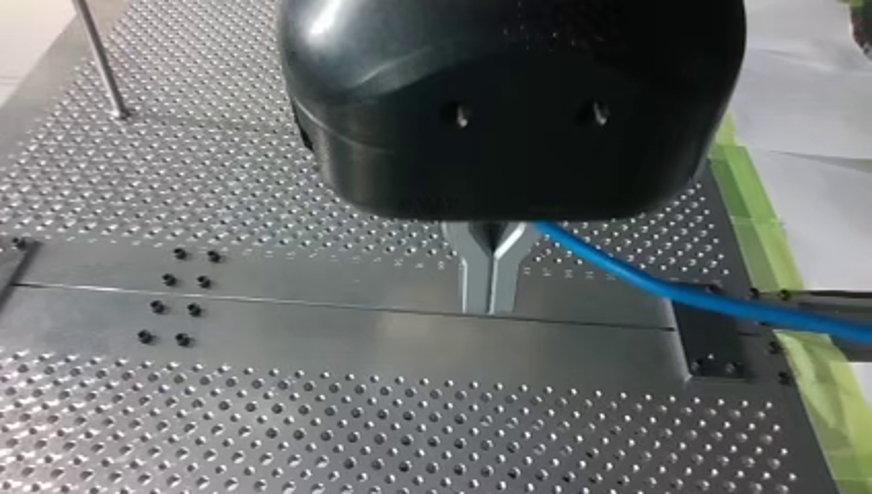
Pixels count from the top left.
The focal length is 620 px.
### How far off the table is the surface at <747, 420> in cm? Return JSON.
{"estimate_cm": 0}

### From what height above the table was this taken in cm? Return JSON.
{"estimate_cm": 44}

